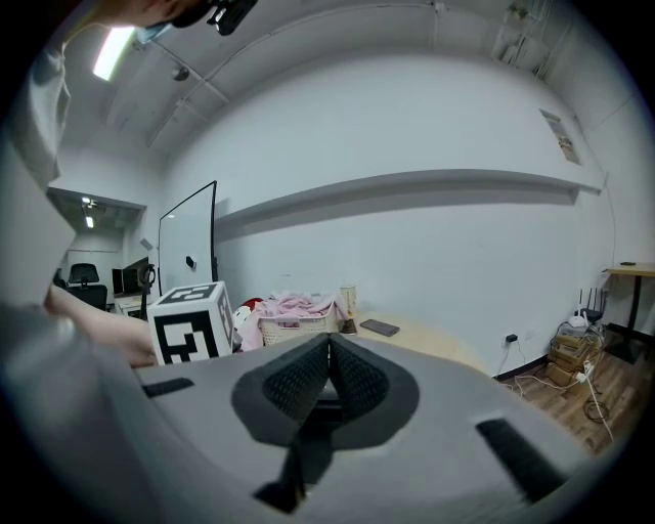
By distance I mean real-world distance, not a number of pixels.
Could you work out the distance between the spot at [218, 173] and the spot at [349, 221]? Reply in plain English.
Straight-line distance, the spot at [218, 173] to the spot at [349, 221]: 126.6 cm.
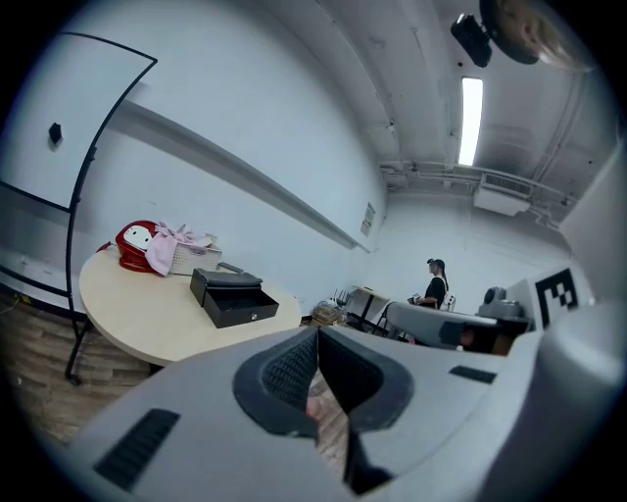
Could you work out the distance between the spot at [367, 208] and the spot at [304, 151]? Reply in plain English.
Straight-line distance, the spot at [367, 208] to the spot at [304, 151]: 158.1 cm.
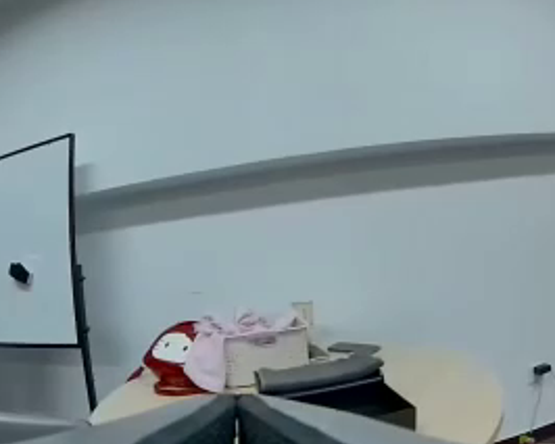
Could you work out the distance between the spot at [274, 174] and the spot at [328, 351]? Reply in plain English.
Straight-line distance, the spot at [274, 174] to the spot at [328, 351]: 76.5 cm.
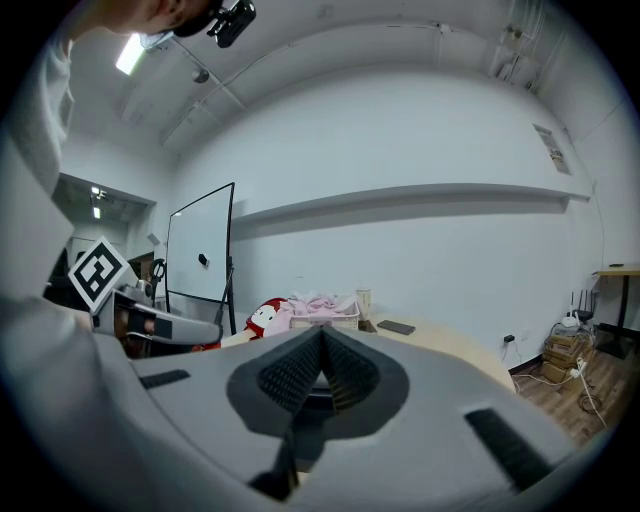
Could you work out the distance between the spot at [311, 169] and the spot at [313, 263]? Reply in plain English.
Straight-line distance, the spot at [311, 169] to the spot at [313, 263]: 65.7 cm.
